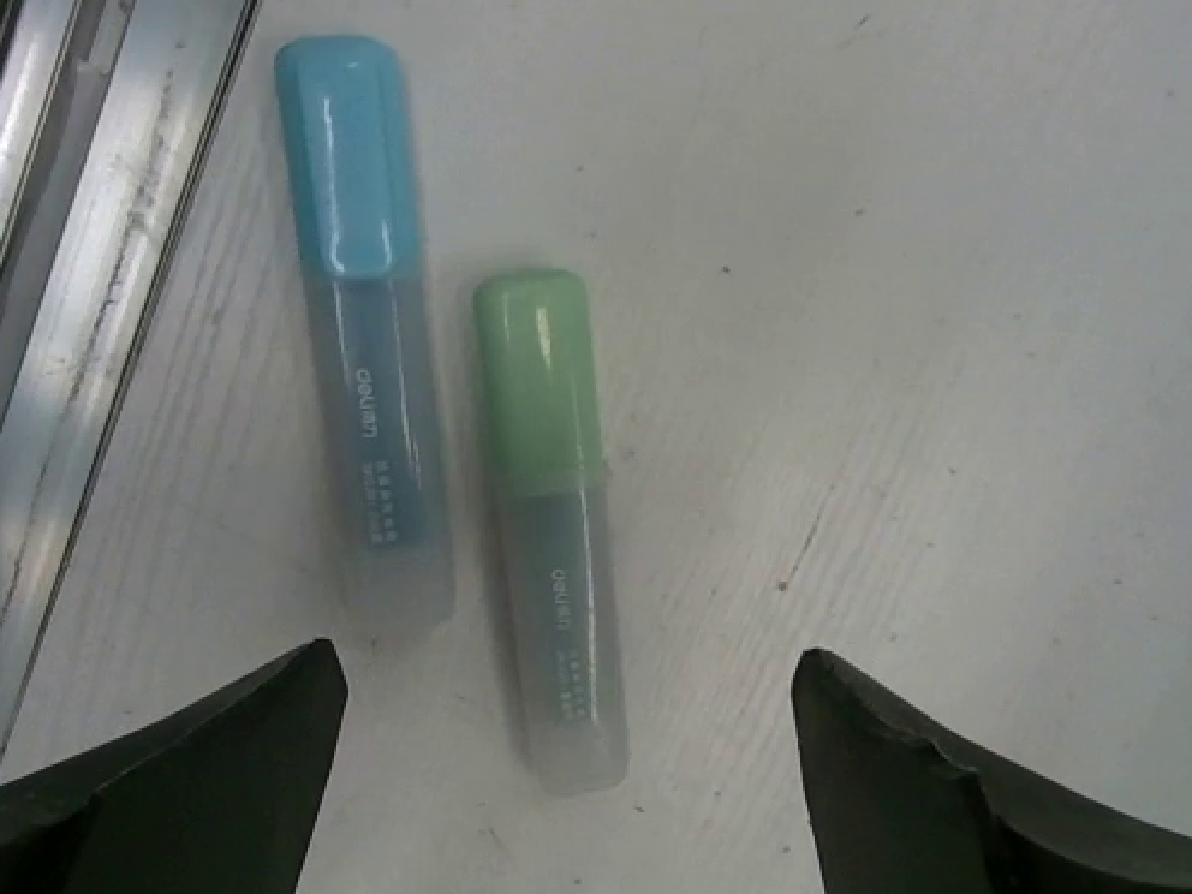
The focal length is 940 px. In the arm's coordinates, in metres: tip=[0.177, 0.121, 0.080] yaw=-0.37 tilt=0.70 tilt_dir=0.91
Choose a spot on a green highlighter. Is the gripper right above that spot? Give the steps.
Green highlighter: at (549, 525)
Where the gripper would land: (508, 576)
Offset right in the image: about 0.010 m
Offset up in the image: about 0.011 m
Image right, in the arm's axes = (cos(yaw), sin(yaw)) = (cos(-0.37), sin(-0.37)) = (0.932, -0.362)
Image up, in the arm's axes = (-sin(yaw), cos(yaw)) = (0.362, 0.932)
Move = offset right * image right + offset up * image up = 0.010 * (0.932, -0.362) + 0.011 * (0.362, 0.932) = (0.013, 0.007) m
Goal = tip + move = (0.177, 0.121) + (0.013, 0.007) = (0.190, 0.128) m
Length of the move = sqrt(0.013^2 + 0.007^2) = 0.015 m
Lined up (within 0.02 m)? 0.015 < 0.02, so yes
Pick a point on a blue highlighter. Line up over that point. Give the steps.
Blue highlighter: at (368, 392)
Where the gripper would land: (508, 576)
Offset right in the image: about -0.029 m
Offset up in the image: about 0.040 m
Image right, in the arm's axes = (cos(yaw), sin(yaw)) = (cos(-0.37), sin(-0.37)) = (0.932, -0.362)
Image up, in the arm's axes = (-sin(yaw), cos(yaw)) = (0.362, 0.932)
Move = offset right * image right + offset up * image up = -0.029 * (0.932, -0.362) + 0.040 * (0.362, 0.932) = (-0.013, 0.048) m
Goal = tip + move = (0.177, 0.121) + (-0.013, 0.048) = (0.164, 0.169) m
Length of the move = sqrt((-0.013)^2 + 0.048^2) = 0.050 m
Lined up before moving (within 0.02 m)? 0.050 >= 0.02, so no
